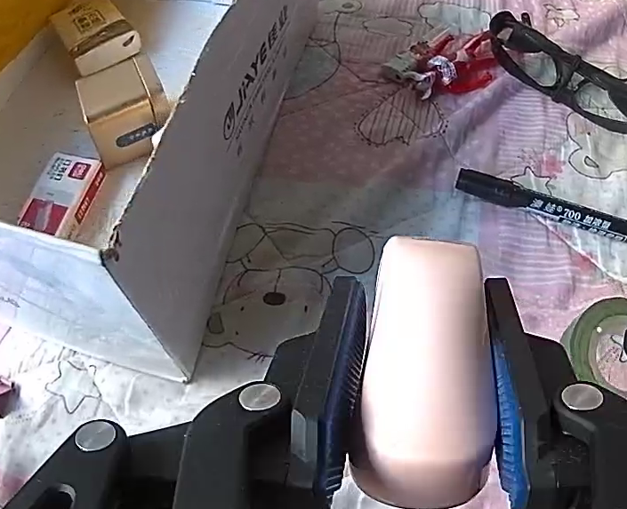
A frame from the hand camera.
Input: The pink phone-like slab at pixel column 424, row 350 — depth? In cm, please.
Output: Its depth is about 9.2 centimeters.
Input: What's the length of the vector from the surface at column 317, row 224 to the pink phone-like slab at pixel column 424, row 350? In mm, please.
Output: The distance is about 221 millimeters.
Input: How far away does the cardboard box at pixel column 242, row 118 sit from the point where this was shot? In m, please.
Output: The camera is 0.273 meters from the cardboard box at pixel column 242, row 118.
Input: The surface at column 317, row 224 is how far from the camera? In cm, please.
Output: I'd say 31.0 centimeters.
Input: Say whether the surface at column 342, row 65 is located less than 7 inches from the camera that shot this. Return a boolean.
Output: False
